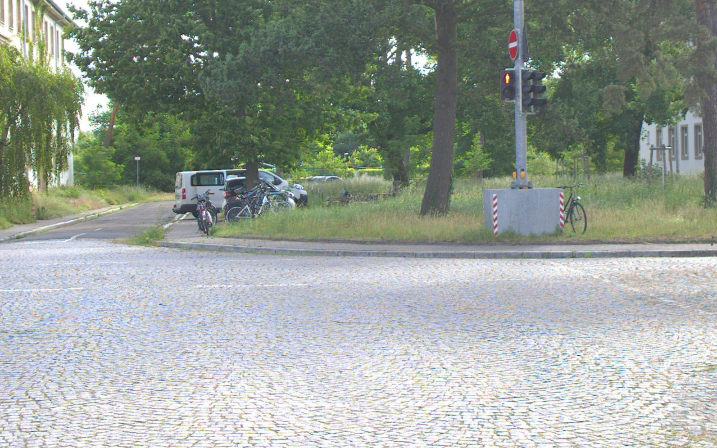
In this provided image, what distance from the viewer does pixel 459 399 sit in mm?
10368

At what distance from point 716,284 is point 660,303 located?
9.66 feet

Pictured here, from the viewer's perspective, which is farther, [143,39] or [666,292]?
[143,39]

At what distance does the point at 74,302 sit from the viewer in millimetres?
18545

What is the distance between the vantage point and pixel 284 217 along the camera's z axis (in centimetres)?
3766

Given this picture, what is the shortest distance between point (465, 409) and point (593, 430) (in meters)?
0.95

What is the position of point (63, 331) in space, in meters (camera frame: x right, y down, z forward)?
(-2.89, 1.05, 15.11)

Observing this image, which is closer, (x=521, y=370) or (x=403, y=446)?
(x=403, y=446)

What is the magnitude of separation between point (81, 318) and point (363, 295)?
3908 mm

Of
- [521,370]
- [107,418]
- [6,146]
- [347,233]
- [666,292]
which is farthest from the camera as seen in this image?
[6,146]

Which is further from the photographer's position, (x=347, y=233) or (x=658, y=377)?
(x=347, y=233)

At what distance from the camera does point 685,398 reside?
1057 centimetres

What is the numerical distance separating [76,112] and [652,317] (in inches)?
1817

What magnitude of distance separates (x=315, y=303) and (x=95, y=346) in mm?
4680

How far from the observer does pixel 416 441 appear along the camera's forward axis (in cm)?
888

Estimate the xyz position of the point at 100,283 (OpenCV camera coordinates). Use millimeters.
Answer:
(-3575, 825, 21352)

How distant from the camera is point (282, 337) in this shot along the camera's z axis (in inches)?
564

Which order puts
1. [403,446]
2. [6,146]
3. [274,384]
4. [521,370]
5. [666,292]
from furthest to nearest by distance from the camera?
[6,146] > [666,292] > [521,370] > [274,384] > [403,446]

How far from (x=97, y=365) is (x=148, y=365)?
1.44 ft

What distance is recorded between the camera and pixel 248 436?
8871mm

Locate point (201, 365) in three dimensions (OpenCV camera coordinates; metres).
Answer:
(-1.24, 1.11, 12.14)

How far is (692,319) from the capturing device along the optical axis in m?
15.8

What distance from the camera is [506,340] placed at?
1390cm
